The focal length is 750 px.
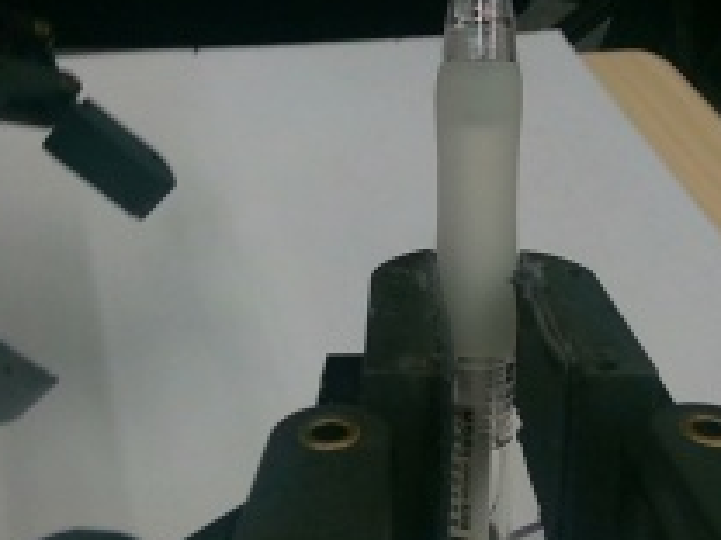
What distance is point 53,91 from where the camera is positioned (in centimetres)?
25.1

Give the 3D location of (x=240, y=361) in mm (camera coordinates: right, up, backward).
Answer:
(-47, -37, -304)

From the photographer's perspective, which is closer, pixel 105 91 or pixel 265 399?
pixel 265 399

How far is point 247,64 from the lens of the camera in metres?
0.432

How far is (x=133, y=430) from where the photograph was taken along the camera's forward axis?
27.9 centimetres

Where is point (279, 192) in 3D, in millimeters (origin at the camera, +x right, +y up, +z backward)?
(-39, 38, -368)

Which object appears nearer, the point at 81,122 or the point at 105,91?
the point at 81,122

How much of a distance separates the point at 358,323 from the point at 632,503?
251 millimetres

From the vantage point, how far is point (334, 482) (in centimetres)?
6.4

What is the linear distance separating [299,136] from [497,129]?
1.032 feet

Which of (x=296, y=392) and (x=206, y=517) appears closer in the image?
(x=206, y=517)

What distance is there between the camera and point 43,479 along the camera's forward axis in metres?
0.264

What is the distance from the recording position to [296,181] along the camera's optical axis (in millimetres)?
375

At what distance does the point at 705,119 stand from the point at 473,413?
1.494ft

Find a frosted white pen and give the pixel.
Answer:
(476, 188)

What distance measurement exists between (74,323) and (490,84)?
0.255m

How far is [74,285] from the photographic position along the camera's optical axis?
0.317 meters

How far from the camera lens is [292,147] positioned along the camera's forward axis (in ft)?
1.283
